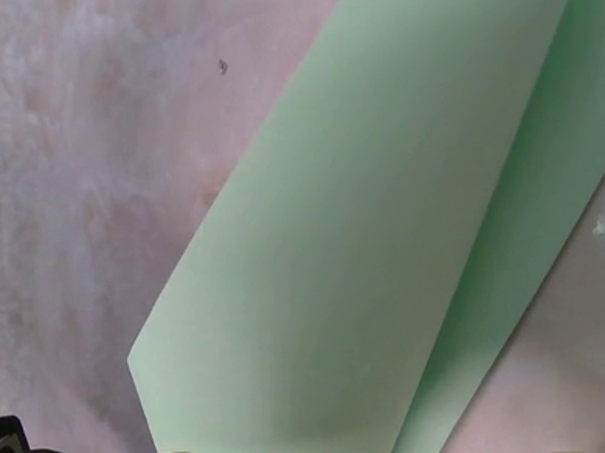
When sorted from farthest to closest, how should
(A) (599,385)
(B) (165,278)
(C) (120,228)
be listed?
(C) (120,228)
(B) (165,278)
(A) (599,385)

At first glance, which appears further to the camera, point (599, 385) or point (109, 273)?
point (109, 273)

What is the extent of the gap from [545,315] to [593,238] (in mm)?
16

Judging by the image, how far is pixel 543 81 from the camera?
3.98 inches

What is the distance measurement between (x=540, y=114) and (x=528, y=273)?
0.028 m

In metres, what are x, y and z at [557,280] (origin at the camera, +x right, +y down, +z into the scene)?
(0.043, 0.009, 0.099)

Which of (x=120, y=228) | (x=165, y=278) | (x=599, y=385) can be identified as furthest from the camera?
(x=120, y=228)

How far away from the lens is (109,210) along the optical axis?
240 mm

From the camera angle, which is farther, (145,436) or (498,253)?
(145,436)

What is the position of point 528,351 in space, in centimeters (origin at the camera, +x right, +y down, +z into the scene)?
(4.0, 2.2, 10.3)

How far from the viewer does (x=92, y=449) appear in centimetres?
25.5

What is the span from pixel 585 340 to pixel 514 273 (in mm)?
17

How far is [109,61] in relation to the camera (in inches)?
9.43

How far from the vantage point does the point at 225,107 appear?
0.585ft

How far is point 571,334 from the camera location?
3.82 inches

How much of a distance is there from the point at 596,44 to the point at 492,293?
0.150 ft

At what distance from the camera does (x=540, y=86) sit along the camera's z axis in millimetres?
102

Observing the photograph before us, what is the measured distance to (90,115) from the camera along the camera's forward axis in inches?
9.96

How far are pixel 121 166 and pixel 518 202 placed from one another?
164mm

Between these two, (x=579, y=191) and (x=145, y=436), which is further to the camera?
(x=145, y=436)

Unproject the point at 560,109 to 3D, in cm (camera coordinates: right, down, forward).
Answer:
(4.3, -2.0, 9.9)

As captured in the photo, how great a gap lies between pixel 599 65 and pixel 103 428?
0.224 metres

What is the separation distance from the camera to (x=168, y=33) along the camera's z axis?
0.204 m
